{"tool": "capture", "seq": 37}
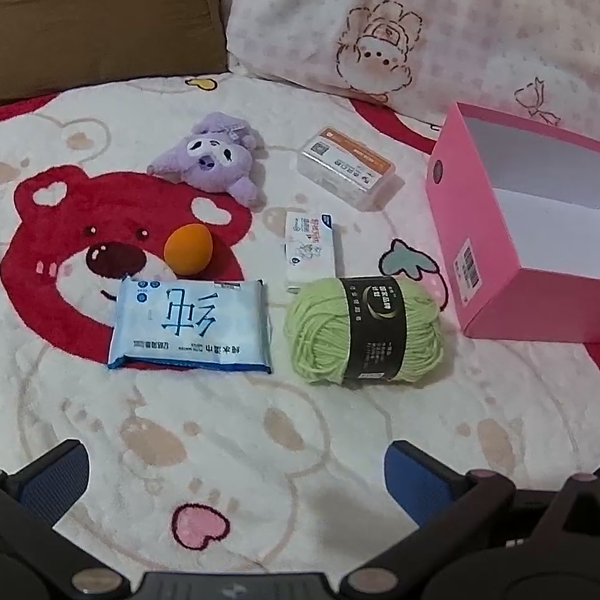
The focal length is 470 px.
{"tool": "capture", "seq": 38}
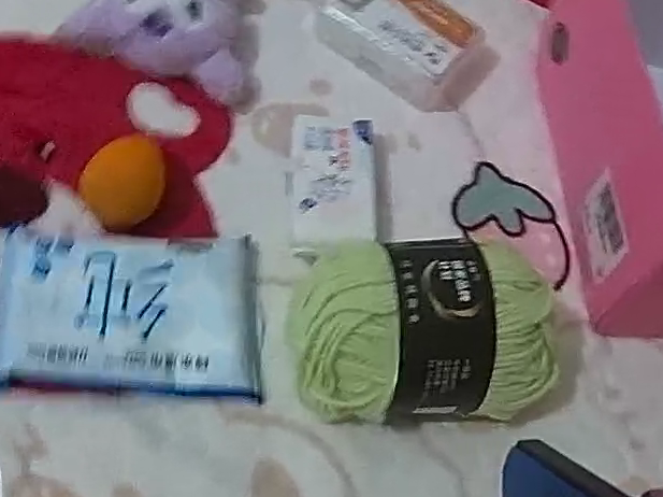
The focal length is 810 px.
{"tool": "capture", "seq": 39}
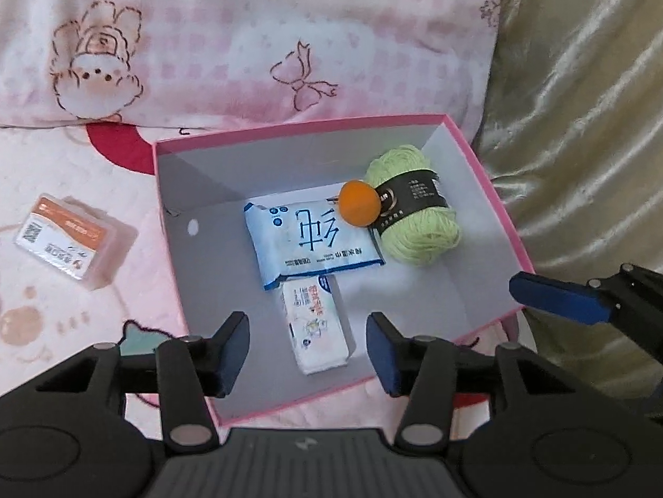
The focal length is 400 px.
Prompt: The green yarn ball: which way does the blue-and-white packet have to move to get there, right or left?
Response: right

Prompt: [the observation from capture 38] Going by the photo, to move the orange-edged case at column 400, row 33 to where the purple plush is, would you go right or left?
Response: left

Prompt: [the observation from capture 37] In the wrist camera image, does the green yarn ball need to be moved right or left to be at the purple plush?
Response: left

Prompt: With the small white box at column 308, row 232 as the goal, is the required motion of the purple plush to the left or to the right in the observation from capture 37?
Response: right

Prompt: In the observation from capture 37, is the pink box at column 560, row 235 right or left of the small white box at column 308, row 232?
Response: right

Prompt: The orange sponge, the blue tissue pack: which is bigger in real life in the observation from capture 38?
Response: blue tissue pack

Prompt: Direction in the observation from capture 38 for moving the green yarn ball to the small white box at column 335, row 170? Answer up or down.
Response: up

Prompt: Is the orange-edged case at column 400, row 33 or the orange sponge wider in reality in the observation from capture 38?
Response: orange-edged case

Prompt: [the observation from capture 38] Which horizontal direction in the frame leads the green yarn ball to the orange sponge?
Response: left

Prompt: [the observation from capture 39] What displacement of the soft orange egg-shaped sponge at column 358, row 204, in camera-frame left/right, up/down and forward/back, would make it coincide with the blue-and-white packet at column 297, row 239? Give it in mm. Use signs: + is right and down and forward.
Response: -56, 32, 0

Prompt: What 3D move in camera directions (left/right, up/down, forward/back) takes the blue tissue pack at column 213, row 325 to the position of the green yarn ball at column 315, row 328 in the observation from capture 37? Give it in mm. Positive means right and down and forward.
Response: 71, 3, -48

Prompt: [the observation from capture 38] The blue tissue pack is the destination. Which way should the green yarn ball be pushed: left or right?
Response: left

